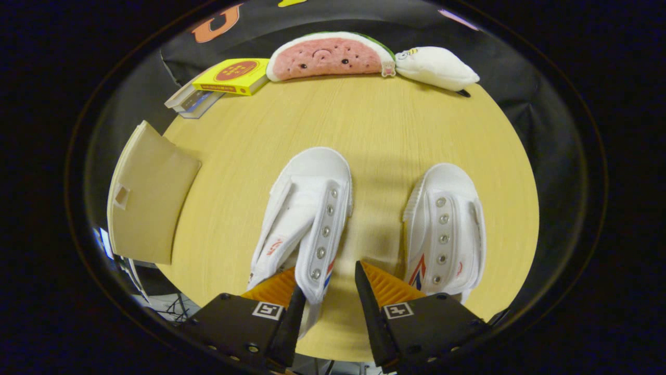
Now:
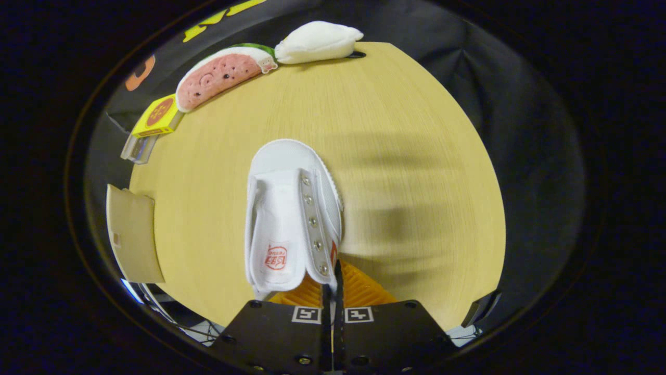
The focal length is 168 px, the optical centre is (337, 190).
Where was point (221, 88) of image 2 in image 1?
[331, 71]
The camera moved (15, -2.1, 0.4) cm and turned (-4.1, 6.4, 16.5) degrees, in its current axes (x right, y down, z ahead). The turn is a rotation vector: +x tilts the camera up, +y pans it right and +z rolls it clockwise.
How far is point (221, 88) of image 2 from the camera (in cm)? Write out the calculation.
In image 1: (331, 71)
Lens distortion: too large to triangulate
Estimated depth ≈ 24.6 cm
